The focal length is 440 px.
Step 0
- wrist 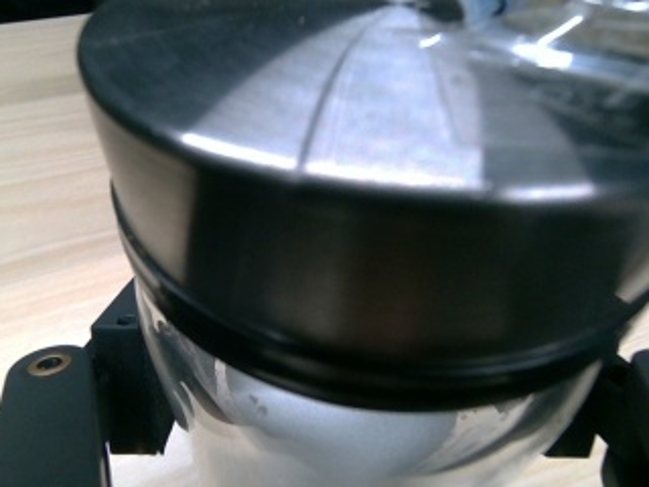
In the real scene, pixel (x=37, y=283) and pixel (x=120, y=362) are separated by 12.3 centimeters, point to point.
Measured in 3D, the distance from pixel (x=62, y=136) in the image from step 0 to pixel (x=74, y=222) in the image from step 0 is 8.8 centimeters.
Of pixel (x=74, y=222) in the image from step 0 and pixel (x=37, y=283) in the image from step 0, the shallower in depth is pixel (x=37, y=283) in the image from step 0.
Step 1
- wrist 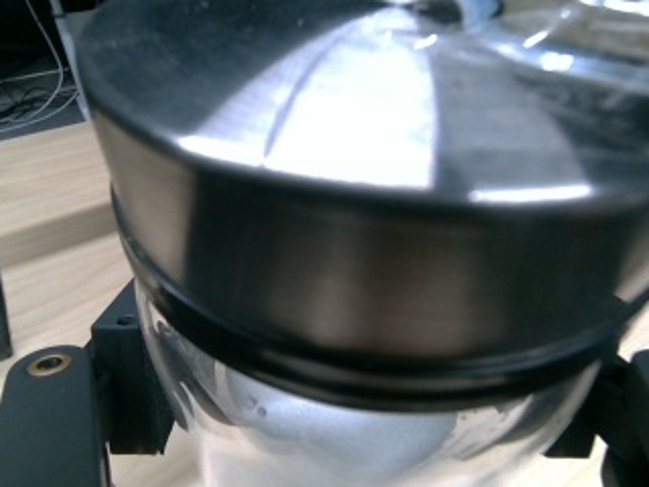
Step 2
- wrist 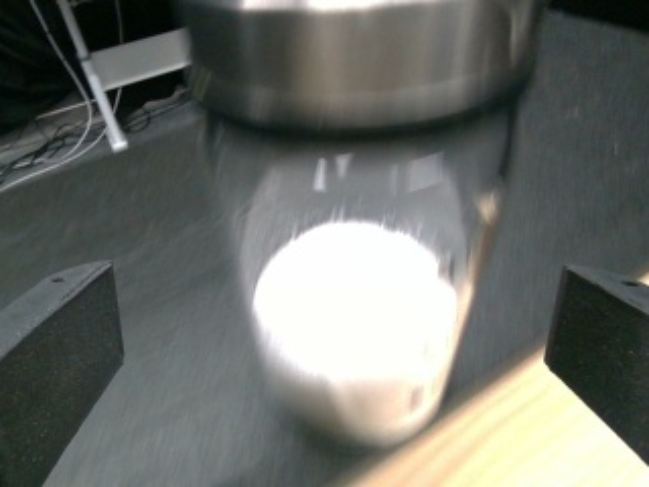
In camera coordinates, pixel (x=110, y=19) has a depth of 150.9 centimeters.
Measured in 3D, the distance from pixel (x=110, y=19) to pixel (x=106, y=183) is 129.5 centimeters.
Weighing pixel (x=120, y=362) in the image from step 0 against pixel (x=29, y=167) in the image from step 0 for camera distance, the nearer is pixel (x=120, y=362) in the image from step 0.
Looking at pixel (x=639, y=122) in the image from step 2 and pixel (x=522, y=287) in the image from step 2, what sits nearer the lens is pixel (x=522, y=287) in the image from step 2.
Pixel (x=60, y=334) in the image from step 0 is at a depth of 15.2 centimeters.
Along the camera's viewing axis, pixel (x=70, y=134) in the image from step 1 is 40.2 centimeters out.
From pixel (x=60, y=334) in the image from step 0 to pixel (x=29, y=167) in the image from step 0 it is 12.4 centimeters.
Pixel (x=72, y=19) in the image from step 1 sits 150.4 centimeters from the camera.
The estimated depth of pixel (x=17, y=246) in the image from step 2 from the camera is 46.7 centimeters.
